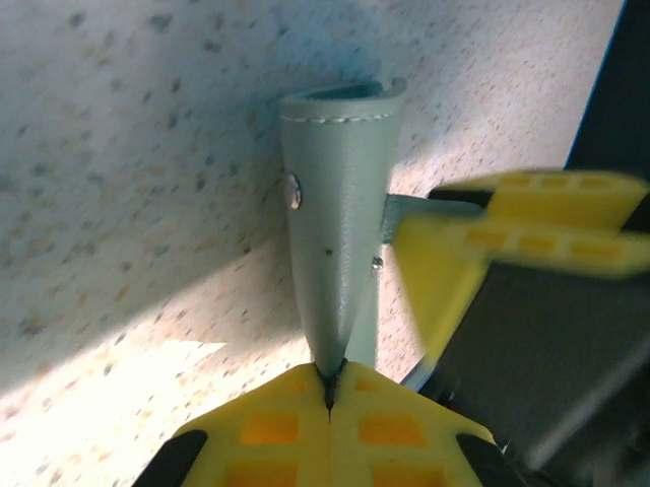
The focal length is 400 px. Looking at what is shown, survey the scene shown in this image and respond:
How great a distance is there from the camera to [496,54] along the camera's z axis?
0.200m

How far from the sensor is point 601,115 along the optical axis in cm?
48.8

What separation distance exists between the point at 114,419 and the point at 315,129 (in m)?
0.091

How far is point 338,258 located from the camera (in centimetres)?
7.9

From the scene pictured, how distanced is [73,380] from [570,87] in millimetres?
415

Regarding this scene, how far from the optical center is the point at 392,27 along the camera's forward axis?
0.424ft

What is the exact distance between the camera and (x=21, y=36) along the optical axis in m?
0.061

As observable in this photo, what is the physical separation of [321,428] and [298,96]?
0.266 ft

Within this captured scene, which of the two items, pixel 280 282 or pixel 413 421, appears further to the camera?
pixel 280 282

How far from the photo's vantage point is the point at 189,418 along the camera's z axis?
4.88 inches

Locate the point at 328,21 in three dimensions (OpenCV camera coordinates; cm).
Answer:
(0.1, -6.0, 10.7)

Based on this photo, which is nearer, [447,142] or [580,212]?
[580,212]

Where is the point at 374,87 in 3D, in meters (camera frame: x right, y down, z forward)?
(0.016, -0.051, 0.130)

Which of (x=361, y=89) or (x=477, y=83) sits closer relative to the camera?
(x=361, y=89)

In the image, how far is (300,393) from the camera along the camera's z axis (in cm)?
7.6

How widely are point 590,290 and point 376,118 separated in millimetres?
54

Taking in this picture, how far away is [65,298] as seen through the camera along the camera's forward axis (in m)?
0.081

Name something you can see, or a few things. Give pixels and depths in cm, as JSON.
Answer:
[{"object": "card holder", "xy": [335, 213], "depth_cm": 7.5}]
